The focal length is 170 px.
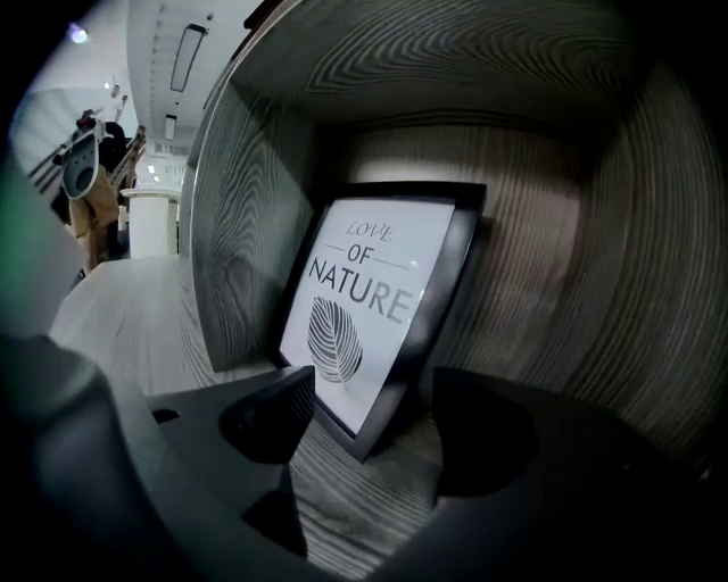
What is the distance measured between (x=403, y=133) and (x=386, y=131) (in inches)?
0.83

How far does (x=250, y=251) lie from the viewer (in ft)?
0.46

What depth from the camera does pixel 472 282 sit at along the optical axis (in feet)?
0.38

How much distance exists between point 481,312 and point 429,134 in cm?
15.9

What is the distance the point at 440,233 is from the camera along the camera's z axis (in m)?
0.10

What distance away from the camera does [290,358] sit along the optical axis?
0.522ft

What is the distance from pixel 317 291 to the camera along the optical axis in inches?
5.98

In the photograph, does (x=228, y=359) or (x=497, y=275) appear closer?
(x=497, y=275)

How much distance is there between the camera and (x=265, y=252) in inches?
5.96

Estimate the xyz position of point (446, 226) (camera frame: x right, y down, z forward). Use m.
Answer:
(0.051, -0.038, 0.101)

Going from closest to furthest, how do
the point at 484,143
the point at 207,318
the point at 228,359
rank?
1. the point at 484,143
2. the point at 207,318
3. the point at 228,359

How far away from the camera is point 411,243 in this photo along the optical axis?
0.372ft

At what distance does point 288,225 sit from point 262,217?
1.15 inches

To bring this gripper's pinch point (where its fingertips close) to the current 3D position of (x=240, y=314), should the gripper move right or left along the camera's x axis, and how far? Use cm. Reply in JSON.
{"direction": "left", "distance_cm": 11.5}

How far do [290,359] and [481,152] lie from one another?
0.833ft

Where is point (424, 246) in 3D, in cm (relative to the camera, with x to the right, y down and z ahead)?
(3.9, -2.7, 10.8)

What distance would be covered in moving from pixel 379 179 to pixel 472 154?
0.08 m

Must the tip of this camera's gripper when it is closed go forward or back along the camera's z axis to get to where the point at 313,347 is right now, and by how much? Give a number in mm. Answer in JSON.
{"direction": "forward", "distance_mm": 39}

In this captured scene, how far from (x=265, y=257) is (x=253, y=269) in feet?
0.06

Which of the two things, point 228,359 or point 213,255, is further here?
point 228,359

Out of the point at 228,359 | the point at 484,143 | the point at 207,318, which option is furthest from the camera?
the point at 228,359

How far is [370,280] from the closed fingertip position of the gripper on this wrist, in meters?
0.06

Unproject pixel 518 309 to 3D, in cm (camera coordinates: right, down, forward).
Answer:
(11.1, 1.7, 10.1)

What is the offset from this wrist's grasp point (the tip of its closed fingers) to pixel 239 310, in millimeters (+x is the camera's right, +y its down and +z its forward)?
(-115, -30, 37)

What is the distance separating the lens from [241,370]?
145 mm

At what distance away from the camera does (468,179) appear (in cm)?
10.9

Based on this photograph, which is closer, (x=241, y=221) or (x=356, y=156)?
(x=241, y=221)
